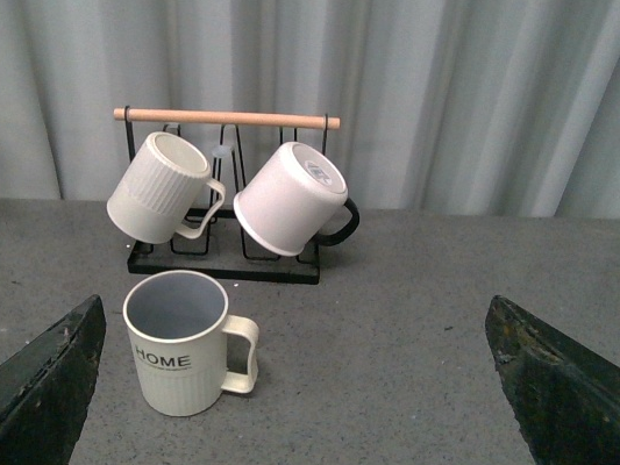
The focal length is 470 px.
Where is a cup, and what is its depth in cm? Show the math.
Pixel: (179, 322)
Edges: (178, 269), (210, 405)
Apparent span = sqrt((210 - 178)^2 + (405 - 269)^2) = 140 px
Physical span: about 11.8 cm
Distance from the camera = focal length * physical span / apparent span = 470 * 11.8 / 140 = 39.6 cm
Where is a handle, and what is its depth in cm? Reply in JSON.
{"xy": [239, 326], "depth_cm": 36.6}
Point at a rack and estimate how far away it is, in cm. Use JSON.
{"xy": [226, 252], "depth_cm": 58.6}
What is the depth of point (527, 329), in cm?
8.6
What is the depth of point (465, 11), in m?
0.592
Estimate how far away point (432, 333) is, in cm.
47.5
